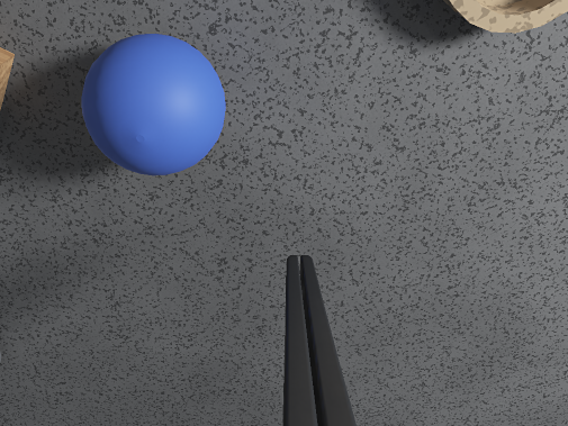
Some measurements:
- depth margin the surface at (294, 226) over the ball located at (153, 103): 77 mm
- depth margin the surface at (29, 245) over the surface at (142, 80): 81 mm
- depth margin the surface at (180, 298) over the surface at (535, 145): 44 mm
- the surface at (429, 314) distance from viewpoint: 236 mm
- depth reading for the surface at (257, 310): 232 mm
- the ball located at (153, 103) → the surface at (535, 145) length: 142 mm
